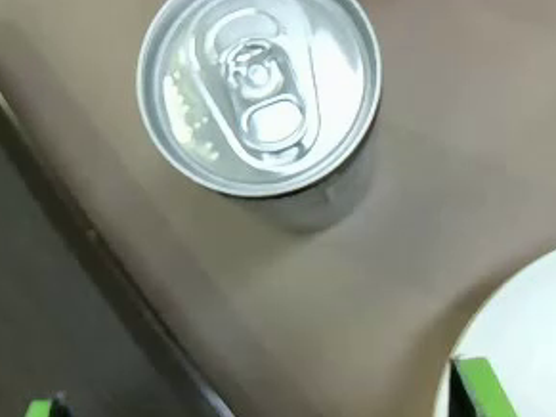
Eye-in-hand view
Prompt: Distance from camera: which is greater, the spot at (x=547, y=6) or the spot at (x=119, y=263)?
Response: spot at (x=547, y=6)

Prompt: How far apart are the spot at (x=222, y=331) and the spot at (x=119, y=263) in real space, point to point in centimetres?
Response: 4.7

Prompt: What's the distance from my viewpoint to the spot at (x=182, y=197) in centimetres?
Response: 24.8

Prompt: 12 cm — is the spot at (x=253, y=259) closer than that to the camera? Answer yes or no.
Response: No

Prompt: 61 cm: is the spot at (x=222, y=331) farther than that from the camera? Answer yes or no.
Response: No

Prompt: Depth to the spot at (x=478, y=282), please. Give it in centimetres.
Response: 25.1

